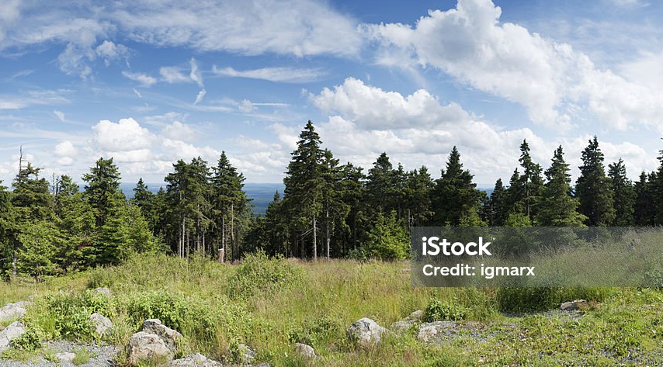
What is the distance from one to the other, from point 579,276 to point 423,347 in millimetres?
4860

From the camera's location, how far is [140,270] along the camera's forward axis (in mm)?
12875

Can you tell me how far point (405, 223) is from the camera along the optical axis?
35533mm

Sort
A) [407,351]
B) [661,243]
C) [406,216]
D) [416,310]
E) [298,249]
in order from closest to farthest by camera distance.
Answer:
1. [407,351]
2. [416,310]
3. [661,243]
4. [406,216]
5. [298,249]

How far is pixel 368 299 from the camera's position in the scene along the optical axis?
987 cm

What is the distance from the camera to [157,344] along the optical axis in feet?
21.1

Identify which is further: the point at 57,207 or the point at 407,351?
the point at 57,207

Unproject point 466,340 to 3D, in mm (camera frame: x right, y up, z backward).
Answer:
(2311, -2679, -6661)

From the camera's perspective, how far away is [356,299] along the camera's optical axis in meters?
9.88

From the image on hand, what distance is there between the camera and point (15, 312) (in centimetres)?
849

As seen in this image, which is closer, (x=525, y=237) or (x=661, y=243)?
(x=661, y=243)

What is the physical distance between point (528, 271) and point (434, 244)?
17.9 feet

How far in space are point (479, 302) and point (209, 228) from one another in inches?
1587

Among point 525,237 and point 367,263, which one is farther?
point 525,237

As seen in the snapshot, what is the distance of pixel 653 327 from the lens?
19.3 feet

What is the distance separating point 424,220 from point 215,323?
3177 cm

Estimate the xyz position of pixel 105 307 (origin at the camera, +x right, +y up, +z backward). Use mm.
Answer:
(-4670, -2578, -8119)

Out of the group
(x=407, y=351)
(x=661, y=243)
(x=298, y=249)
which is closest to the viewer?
(x=407, y=351)

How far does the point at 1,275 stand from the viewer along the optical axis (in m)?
30.6

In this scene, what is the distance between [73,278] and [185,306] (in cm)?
1568

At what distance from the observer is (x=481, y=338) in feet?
22.3

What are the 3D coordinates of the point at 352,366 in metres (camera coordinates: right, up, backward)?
(0.32, -2.75, -5.86)

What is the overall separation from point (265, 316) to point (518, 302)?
5680 millimetres
